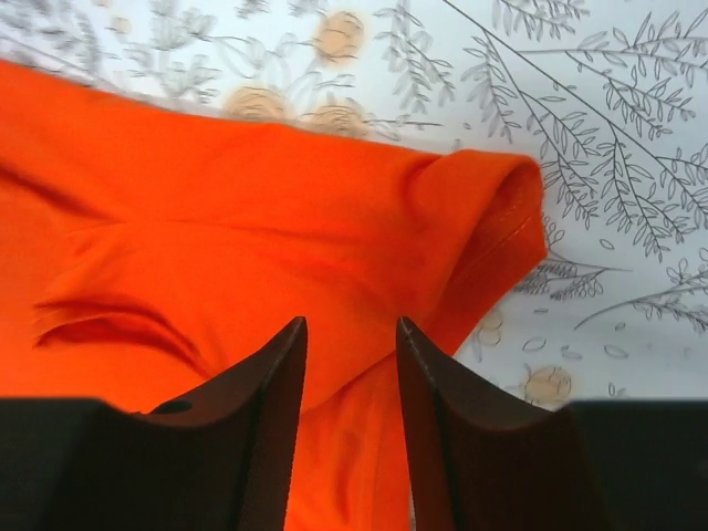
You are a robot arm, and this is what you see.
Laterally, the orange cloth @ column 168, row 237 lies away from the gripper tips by 9.5 cm left.
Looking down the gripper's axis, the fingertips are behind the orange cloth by 7.5 cm.
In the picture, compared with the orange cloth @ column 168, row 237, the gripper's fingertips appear lower.
